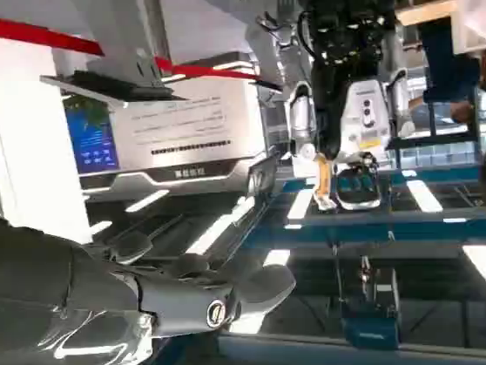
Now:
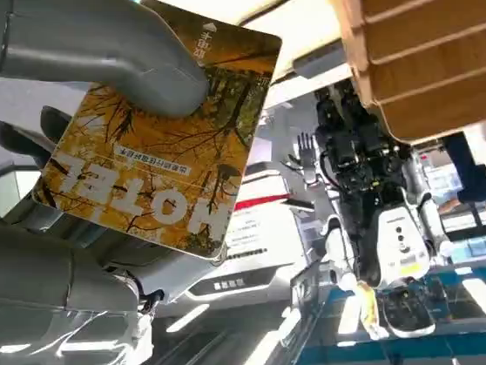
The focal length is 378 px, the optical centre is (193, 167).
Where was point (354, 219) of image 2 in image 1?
[324, 91]
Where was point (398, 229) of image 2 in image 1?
[366, 102]
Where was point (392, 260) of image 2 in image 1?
[354, 133]
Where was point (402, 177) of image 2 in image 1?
[381, 51]
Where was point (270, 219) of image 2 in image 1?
[237, 112]
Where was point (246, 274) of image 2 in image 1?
[207, 164]
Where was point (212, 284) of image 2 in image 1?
[174, 171]
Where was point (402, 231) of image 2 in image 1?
[370, 104]
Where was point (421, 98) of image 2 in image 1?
out of view
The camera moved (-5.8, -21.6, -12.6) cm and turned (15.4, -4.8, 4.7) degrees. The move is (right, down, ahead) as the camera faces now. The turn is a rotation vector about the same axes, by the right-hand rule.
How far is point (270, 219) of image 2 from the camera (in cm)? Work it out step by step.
Match in image 1: (237, 112)
Lens distortion: small
With the camera's turn undone = (237, 112) rotated by (-15.4, 4.8, -4.7) degrees = (269, 209)
Shift in y = 209 − 219 = -10 px
Pixels from centre = 209 − 167 = 42 px
Depth = (focal length × move down − pixels from centre × move ahead) ÷ shift = (378 × (-21.6) − 42 × (-12.6)) ÷ (-10) = (-8164.8 − (-529.2)) ÷ (-10) = -7635.6 ÷ (-10) = 763.6 cm
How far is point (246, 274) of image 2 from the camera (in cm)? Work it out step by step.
Match in image 1: (207, 164)
Lens distortion: small
With the camera's turn undone = (207, 164) rotated by (-15.4, 4.8, -4.7) degrees = (244, 266)
Shift in y = 266 − 274 = -8 px, too small to triangulate
Depth by eye ≈ 769.5 cm
